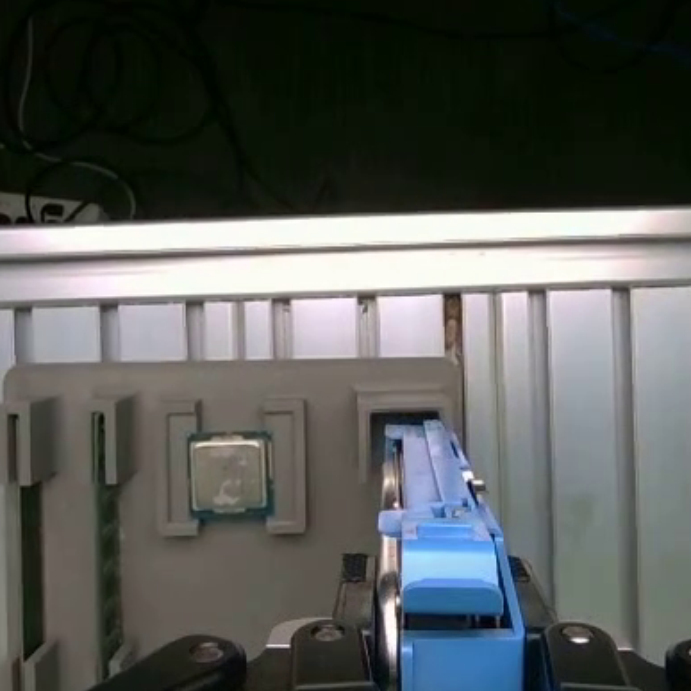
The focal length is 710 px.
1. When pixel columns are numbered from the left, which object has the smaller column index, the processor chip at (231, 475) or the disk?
the processor chip
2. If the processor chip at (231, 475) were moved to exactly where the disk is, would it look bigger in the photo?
yes
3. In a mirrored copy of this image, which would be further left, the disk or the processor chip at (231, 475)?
the disk
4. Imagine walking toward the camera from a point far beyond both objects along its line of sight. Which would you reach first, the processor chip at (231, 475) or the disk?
the processor chip
